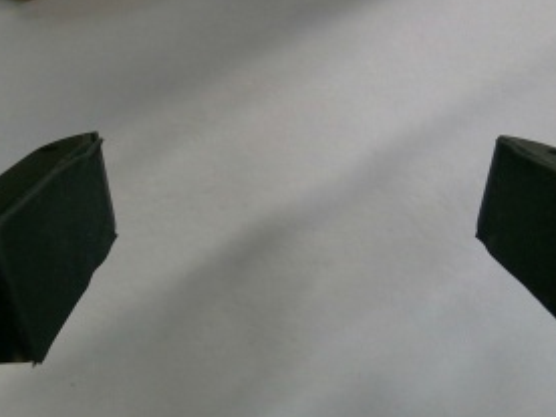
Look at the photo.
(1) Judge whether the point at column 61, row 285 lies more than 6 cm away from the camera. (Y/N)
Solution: Y.
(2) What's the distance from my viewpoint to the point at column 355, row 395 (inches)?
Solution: Somewhere near 5.1 in.
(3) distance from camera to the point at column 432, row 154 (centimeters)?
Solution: 15.8 cm, roughly.
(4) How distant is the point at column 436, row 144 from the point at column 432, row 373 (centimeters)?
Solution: ~7.9 cm
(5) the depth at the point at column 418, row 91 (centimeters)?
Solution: The point at column 418, row 91 sits about 16.9 cm away.
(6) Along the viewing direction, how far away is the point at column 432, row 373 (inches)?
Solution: The camera is 5.1 in from the point at column 432, row 373.
